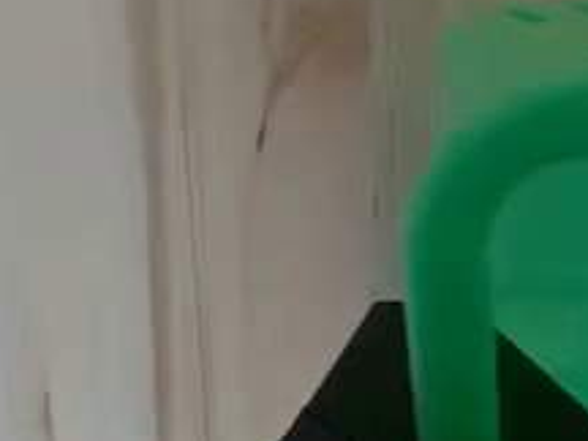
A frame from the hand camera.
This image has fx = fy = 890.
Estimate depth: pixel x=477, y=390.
roughly 7.9 cm
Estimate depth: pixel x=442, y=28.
roughly 16.5 cm
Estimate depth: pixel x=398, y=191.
roughly 17.7 cm
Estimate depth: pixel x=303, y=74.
roughly 17.1 cm
